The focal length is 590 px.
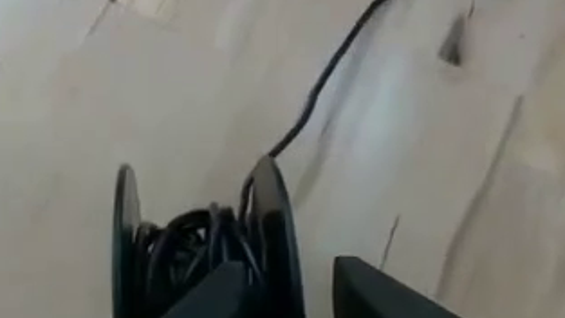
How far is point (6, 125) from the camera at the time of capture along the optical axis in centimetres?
16.5

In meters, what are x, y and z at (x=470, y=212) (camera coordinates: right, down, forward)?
(0.056, 0.016, 0.182)

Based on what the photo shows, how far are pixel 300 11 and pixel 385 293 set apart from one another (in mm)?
121

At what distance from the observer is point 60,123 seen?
0.551 feet

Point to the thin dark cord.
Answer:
(372,6)

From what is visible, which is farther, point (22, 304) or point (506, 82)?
point (506, 82)

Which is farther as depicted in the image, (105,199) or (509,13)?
(509,13)

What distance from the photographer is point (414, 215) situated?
17.9 centimetres

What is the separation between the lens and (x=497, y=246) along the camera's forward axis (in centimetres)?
18.1

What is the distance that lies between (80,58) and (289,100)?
0.065 metres

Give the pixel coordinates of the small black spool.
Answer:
(199,277)

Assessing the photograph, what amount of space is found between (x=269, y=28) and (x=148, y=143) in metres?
0.052

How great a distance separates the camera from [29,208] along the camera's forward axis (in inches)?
6.36

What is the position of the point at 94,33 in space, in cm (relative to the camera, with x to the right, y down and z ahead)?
(-5.8, -3.8, 17.5)

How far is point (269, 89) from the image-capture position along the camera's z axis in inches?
7.09

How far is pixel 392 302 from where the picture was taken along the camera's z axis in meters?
0.083

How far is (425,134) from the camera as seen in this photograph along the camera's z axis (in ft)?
0.606

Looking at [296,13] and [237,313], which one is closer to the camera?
[237,313]
